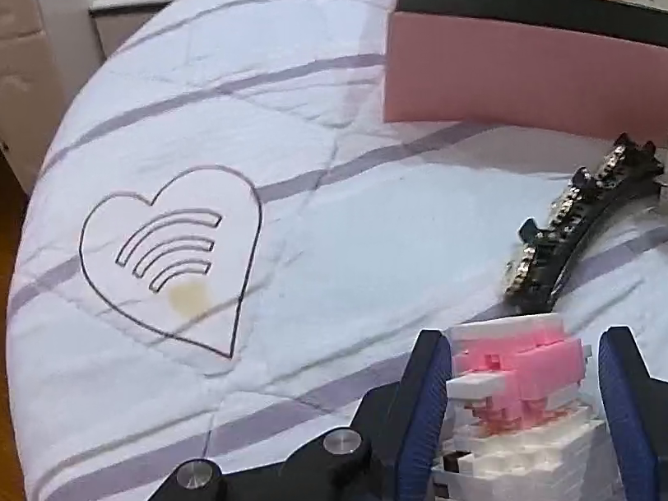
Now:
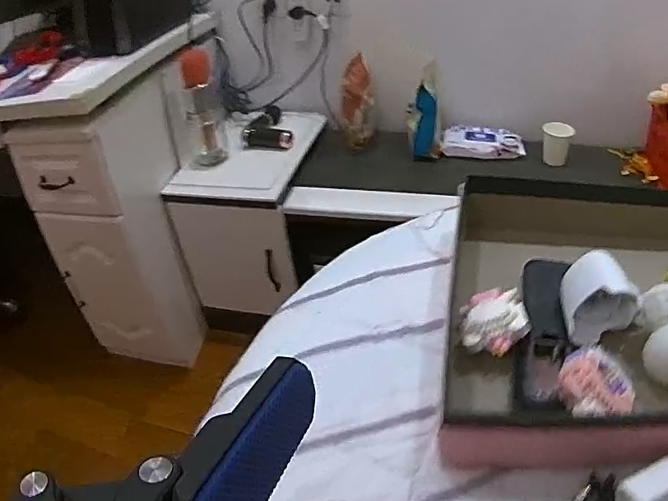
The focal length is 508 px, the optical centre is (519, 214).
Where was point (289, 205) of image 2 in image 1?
hidden
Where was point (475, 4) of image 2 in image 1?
out of view
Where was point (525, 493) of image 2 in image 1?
[520, 157]
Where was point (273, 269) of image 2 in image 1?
hidden
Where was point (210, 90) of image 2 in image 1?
out of view
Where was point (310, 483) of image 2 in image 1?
[179, 142]
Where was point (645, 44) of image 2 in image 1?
out of view
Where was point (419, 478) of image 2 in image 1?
[351, 132]
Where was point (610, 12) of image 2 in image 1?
out of view
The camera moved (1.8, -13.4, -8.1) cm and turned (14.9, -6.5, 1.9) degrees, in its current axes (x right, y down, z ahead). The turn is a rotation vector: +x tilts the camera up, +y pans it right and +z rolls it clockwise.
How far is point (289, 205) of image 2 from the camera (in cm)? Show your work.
In image 1: hidden, so can't triangulate
Depth ≈ 97.2 cm
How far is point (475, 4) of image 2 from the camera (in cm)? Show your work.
In image 1: out of view, so can't triangulate
Depth ≈ 112.6 cm
